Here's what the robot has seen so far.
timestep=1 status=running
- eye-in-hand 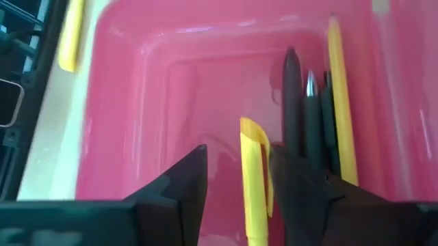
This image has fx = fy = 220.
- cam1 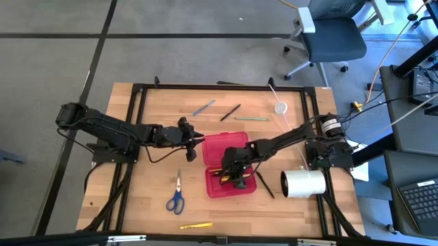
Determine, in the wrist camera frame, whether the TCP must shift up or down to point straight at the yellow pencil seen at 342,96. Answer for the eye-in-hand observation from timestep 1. up
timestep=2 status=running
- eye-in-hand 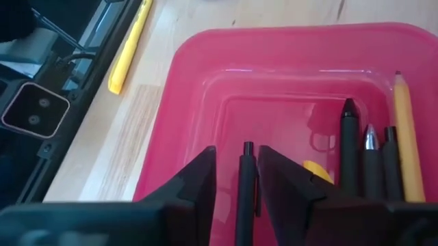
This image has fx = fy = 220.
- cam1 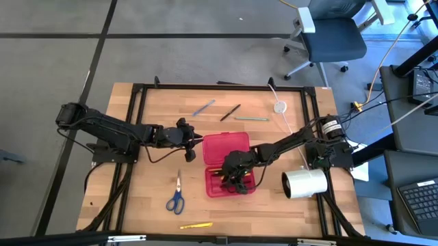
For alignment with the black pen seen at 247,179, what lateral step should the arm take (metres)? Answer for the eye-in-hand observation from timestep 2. 0.005 right
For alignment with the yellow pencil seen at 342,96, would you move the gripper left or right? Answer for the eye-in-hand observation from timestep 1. right
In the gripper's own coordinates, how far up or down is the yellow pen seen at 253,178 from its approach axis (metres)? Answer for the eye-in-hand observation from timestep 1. 0.011 down
